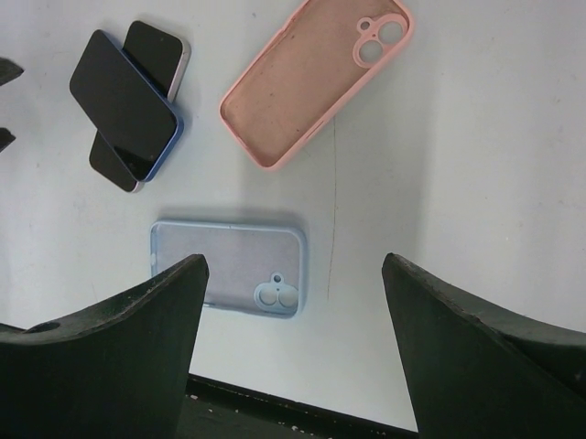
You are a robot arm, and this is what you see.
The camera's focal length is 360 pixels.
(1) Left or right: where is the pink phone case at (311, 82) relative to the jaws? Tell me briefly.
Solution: The answer is right.
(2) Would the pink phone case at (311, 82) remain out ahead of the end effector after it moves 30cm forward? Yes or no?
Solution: No
